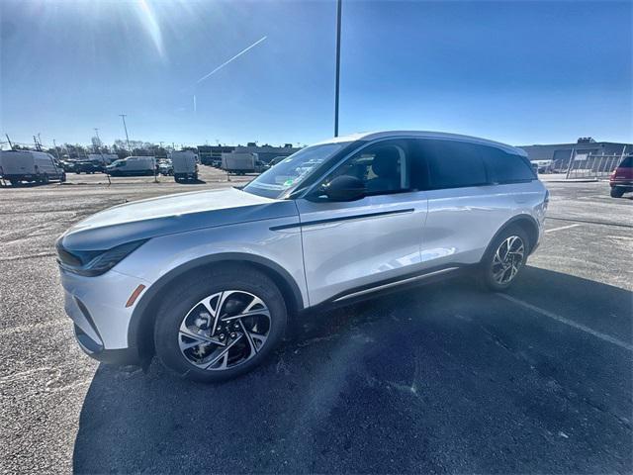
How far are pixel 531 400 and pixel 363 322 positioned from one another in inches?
57.5

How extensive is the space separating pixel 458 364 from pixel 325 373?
114 cm

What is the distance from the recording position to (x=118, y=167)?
107ft

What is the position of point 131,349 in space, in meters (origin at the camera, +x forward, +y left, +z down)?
(1.92, 1.28, 0.77)

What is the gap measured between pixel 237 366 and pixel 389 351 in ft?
4.33

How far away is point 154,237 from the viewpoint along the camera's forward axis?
183 cm

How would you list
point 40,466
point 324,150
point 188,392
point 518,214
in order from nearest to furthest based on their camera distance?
point 40,466 < point 188,392 < point 324,150 < point 518,214

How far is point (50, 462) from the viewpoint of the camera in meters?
1.59

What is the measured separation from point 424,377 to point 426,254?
1215 mm

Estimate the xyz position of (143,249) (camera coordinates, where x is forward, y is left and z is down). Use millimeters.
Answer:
(1811, 1120, 80)

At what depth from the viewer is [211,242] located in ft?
6.35

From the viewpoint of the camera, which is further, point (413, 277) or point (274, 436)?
point (413, 277)

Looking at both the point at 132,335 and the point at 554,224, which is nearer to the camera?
the point at 132,335

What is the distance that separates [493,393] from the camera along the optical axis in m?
2.08

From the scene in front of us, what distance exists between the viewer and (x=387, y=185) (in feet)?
8.83

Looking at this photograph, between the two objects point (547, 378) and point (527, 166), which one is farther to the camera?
point (527, 166)

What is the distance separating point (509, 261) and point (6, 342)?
561cm

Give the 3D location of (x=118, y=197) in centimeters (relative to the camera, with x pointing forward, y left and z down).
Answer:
(1316, 935, -189)

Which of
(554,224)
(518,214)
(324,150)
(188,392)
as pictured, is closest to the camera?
(188,392)

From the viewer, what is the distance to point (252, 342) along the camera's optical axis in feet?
7.34

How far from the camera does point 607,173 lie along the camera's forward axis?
29828 millimetres

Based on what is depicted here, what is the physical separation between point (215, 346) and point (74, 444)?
0.93 meters

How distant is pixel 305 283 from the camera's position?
2.33 metres
